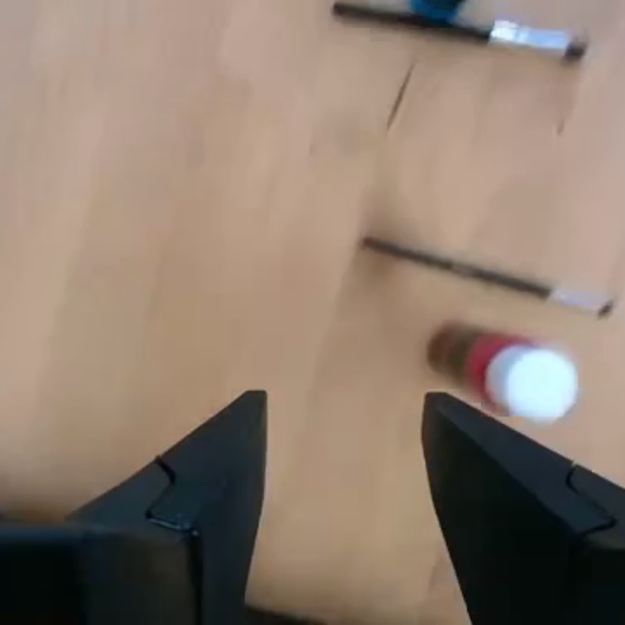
**Is the closest approach of the TCP's axis to the red bottle seen at 506,368 within 2 inches?
[A] No [B] Yes**
[A] No

**With 4.8 inches more along my pointing direction, would I still be short of the red bottle seen at 506,368?
[A] No [B] Yes**
[A] No

